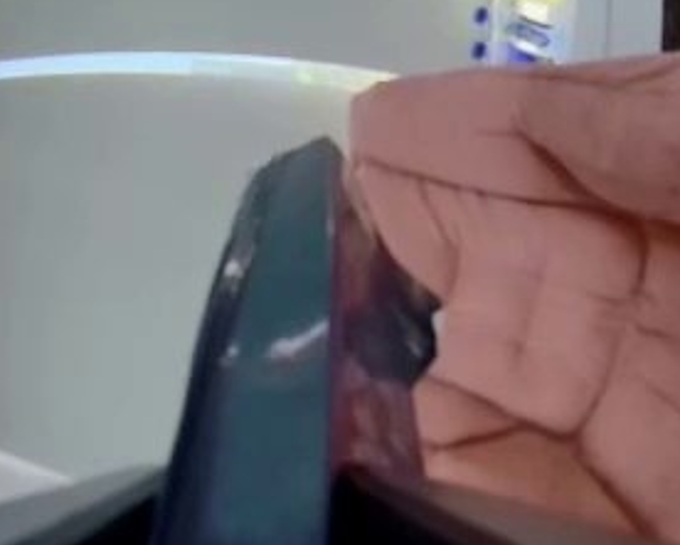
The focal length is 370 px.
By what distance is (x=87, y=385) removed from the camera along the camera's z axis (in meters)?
1.110

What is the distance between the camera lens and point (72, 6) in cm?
74.2

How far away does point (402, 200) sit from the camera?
643 mm

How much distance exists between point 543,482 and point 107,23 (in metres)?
1.352

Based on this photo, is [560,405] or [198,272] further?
[198,272]

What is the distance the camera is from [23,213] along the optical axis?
90.5 cm

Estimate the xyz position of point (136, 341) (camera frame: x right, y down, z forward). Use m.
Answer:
(-0.655, 0.226, 1.071)

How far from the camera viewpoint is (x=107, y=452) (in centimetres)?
121.2

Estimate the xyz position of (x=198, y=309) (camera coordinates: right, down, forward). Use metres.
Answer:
(-0.423, 0.111, 1.052)

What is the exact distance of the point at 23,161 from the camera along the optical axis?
85.8 centimetres

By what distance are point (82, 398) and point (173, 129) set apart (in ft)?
3.409

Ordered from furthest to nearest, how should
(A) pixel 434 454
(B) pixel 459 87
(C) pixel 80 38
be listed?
(C) pixel 80 38, (A) pixel 434 454, (B) pixel 459 87

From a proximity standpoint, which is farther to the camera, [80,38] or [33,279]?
[33,279]

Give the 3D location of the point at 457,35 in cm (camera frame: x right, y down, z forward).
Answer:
(31.9, -60.1, 87.4)

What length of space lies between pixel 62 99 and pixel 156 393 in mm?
1000

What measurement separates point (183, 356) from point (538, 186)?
105.3 cm

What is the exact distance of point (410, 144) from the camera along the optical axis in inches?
23.38

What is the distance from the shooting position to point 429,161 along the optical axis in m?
0.597

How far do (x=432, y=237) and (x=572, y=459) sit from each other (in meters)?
0.404

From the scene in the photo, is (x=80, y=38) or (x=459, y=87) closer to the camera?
(x=459, y=87)

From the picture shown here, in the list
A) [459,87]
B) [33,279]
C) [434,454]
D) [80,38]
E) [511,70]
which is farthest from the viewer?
[33,279]

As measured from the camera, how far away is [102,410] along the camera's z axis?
1146 millimetres

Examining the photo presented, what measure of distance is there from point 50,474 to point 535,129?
2072 mm
